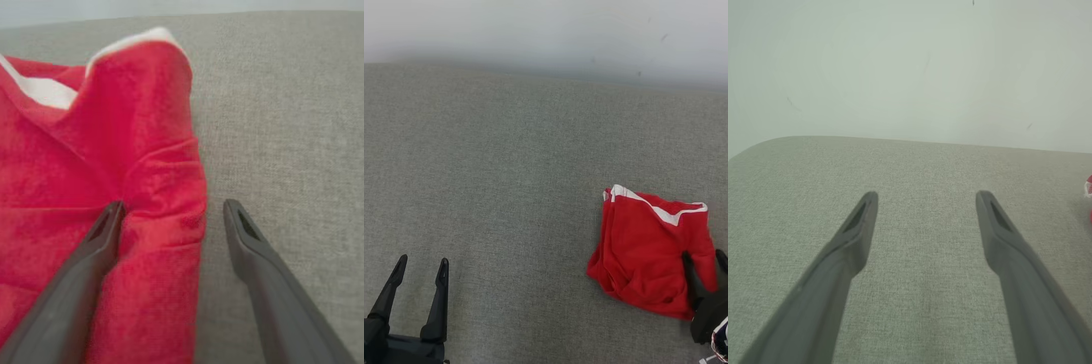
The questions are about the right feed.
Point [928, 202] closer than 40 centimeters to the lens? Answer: yes
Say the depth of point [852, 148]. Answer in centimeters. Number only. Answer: 42.2
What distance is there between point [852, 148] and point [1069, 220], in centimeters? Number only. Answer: 33.4
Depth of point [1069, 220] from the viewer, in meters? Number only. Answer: 0.267
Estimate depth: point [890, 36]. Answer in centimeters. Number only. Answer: 52.9
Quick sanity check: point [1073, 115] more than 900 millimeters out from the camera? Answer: no
